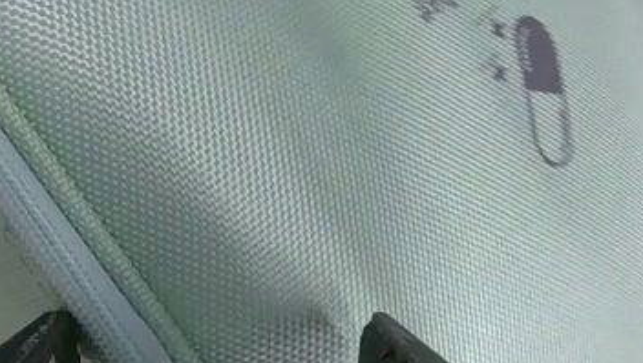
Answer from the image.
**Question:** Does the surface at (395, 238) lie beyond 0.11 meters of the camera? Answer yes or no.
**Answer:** Yes

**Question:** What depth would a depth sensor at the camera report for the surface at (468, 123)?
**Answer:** Approximately 0.192 meters

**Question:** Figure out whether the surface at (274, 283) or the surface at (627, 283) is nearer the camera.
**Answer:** The surface at (274, 283)

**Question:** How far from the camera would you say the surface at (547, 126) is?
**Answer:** Approximately 0.213 meters

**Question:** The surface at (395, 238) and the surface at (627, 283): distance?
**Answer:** Approximately 0.091 meters

